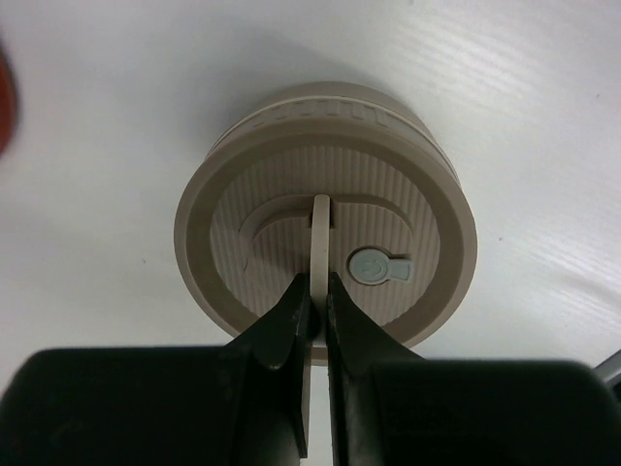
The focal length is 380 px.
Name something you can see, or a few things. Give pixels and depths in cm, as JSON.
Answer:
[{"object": "beige lid", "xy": [417, 204], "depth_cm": 13.2}]

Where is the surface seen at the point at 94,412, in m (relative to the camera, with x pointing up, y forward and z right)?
(-0.015, 0.031, -0.018)

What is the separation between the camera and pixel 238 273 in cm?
14.8

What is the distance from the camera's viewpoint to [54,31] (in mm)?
160

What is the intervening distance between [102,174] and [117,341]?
0.440ft

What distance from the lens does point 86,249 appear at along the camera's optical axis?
0.228 m

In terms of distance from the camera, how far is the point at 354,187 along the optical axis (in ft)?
0.429

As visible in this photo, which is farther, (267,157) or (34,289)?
(34,289)

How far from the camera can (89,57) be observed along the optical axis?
0.540 feet

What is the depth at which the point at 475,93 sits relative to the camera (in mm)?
160

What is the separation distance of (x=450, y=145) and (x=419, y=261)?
0.062 m

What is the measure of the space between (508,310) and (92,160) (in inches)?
9.74

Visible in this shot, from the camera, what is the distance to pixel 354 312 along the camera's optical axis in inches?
3.97

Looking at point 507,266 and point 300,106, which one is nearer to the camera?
point 300,106

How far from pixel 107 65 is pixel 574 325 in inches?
11.39

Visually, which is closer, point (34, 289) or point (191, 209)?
point (191, 209)

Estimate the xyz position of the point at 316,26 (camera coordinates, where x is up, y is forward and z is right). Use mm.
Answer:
(83, 151, 1)

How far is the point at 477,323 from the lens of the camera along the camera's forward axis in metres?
0.234
